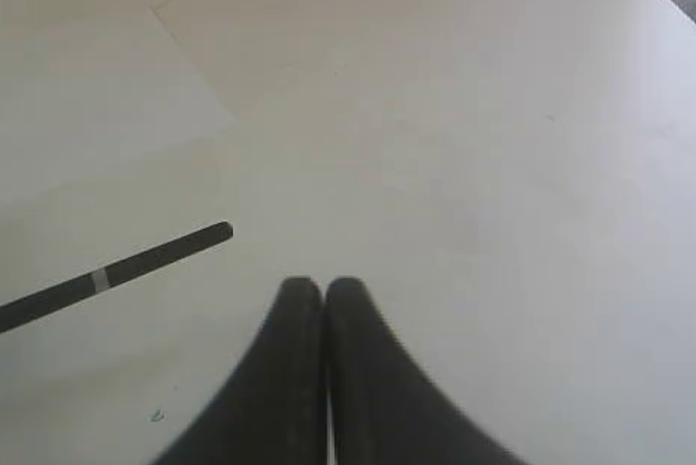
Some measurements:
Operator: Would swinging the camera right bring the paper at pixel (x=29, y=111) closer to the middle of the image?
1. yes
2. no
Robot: 2
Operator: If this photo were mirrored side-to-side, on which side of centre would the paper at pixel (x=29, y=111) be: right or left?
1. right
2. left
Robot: 1
